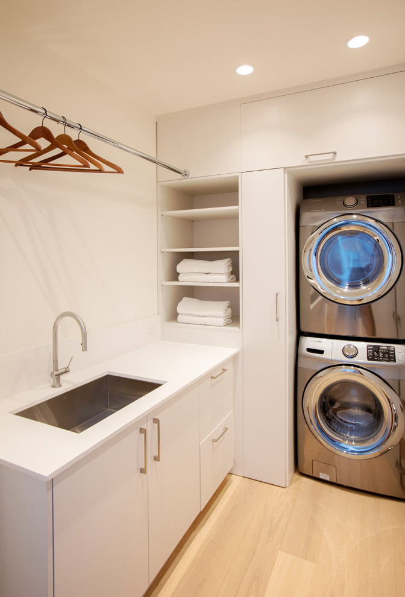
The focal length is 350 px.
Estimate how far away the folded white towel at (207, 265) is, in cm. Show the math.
Edge pixels: (176, 266), (232, 266)
Physical size ≈ 38.5 cm
Apparent size = 232 − 176 = 56 px
Depth = focal length × physical size ÷ apparent size = 350 × 38.5 ÷ 56 = 240.6 cm
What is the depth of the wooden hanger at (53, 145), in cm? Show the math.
Edge pixels: (15, 164), (89, 163)
Physical size ≈ 28.1 cm
Apparent size = √((89 − 15)² + (164 − 163)²) = 74 px
Depth = focal length × physical size ÷ apparent size = 350 × 28.1 ÷ 74 = 132.9 cm
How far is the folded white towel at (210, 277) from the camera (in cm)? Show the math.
Edge pixels: (178, 277), (235, 278)
Physical size ≈ 39.6 cm
Apparent size = √((235 − 178)² + (278 − 277)²) = 57 px
Depth = focal length × physical size ÷ apparent size = 350 × 39.6 ÷ 57 = 243.2 cm
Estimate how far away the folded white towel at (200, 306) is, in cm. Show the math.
Edge pixels: (177, 305), (230, 310)
Physical size ≈ 37.3 cm
Apparent size = √((230 − 177)² + (310 − 305)²) = 53 px
Depth = focal length × physical size ÷ apparent size = 350 × 37.3 ÷ 53 = 246.3 cm
